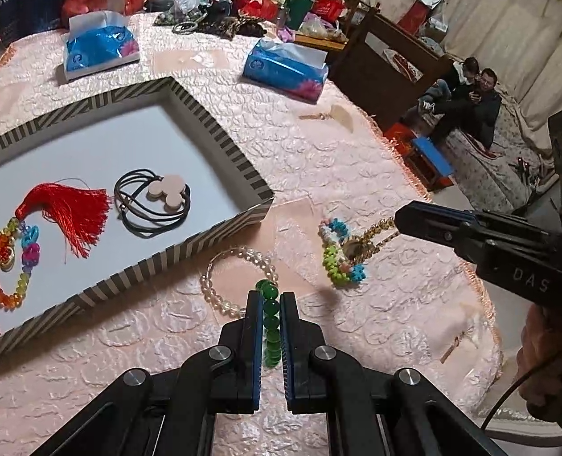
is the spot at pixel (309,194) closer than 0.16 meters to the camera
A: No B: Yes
A
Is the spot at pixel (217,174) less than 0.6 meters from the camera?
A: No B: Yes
B
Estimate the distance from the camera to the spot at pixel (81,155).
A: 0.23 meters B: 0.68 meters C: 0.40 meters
A
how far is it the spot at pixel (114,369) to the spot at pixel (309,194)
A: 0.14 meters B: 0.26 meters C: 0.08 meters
B
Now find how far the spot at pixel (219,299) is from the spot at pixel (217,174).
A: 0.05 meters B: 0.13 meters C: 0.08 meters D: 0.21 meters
B
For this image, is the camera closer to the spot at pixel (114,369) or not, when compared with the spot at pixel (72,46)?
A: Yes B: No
A
